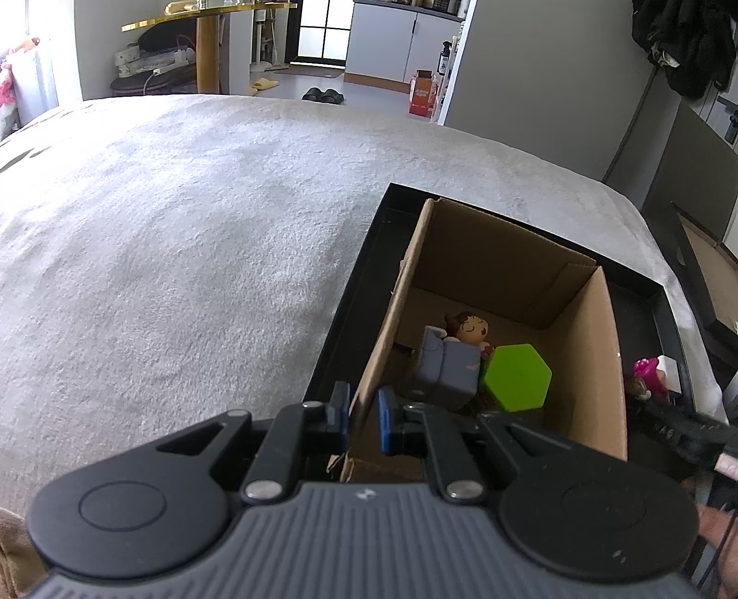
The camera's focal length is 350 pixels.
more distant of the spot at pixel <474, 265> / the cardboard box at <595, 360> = spot at pixel <474, 265>
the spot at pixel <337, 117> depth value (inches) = 23.9
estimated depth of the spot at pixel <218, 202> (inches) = 14.3
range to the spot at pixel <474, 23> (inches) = 39.7
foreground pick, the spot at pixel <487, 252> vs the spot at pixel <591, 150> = spot at pixel <487, 252>
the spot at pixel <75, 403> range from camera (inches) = 7.7
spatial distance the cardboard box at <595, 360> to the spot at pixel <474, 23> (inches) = 59.0
